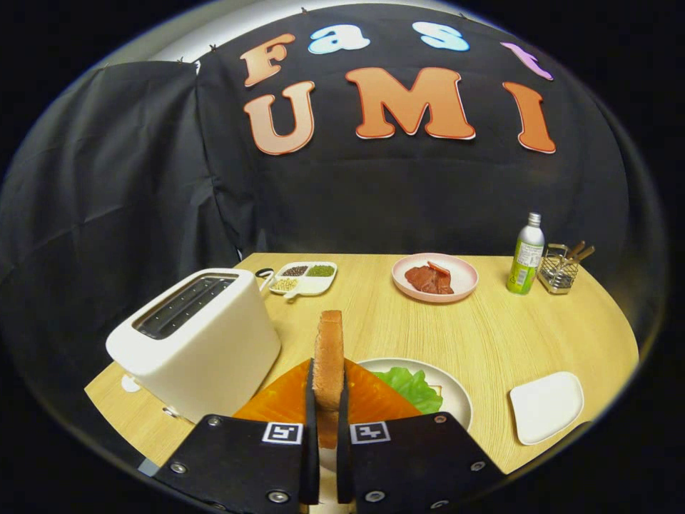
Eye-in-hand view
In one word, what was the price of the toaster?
Unknown

Find the distance between the point near x=282, y=402 and the camera. Reply in plain English.
Roughly 83 millimetres.

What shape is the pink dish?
The pink dish is round.

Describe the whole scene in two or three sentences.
A black gripper with orange fingers holds a slice of bread over a light wooden table. On the table are a white toaster, a plate with lettuce, a pink dish of reddish-brown food, a divided dish of seasonings, a bottle and an empty white dish. Behind it hangs a black curtain with colourful letters reading "Fast UMI".

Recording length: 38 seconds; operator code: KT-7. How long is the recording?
The recording is 38 seconds long.

Camera-to-white toaster near x=197, y=340 range? Reply in plain English.
The camera is 167 millimetres from the white toaster near x=197, y=340.

